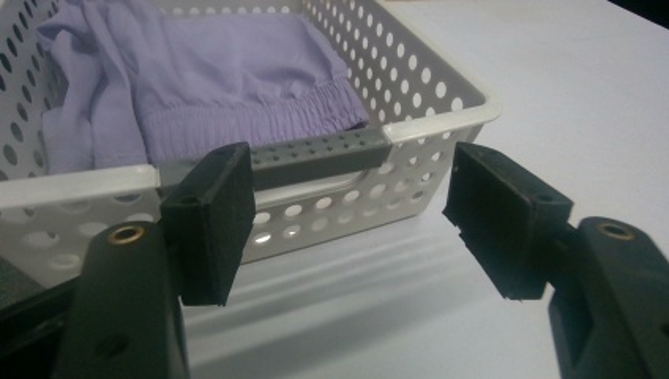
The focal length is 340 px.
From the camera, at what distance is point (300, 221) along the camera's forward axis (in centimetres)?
16.5

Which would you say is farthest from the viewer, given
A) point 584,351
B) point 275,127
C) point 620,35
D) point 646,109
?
point 620,35

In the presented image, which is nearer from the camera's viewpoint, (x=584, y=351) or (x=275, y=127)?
(x=584, y=351)

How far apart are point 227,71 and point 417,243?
0.540 feet

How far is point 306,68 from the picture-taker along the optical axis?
0.797 feet

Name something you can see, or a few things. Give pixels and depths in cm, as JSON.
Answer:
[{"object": "purple garment", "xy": [237, 78], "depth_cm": 23.2}, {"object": "white basket", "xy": [442, 119], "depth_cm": 13.8}]

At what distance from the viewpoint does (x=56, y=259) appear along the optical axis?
0.12 metres

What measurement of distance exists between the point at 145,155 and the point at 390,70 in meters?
0.15

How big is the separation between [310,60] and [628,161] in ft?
0.90

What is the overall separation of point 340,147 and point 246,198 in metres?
0.04

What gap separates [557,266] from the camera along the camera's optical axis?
0.08m

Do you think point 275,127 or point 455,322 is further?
point 275,127

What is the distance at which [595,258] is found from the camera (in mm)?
64

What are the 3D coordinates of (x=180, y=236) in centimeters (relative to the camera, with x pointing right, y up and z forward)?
(-3.3, -1.0, 7.4)

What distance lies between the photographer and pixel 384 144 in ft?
0.41

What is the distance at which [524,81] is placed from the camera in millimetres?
361

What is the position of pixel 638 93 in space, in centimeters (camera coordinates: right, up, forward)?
(33.6, 10.6, 37.7)

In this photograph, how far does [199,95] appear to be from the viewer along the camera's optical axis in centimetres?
19.2
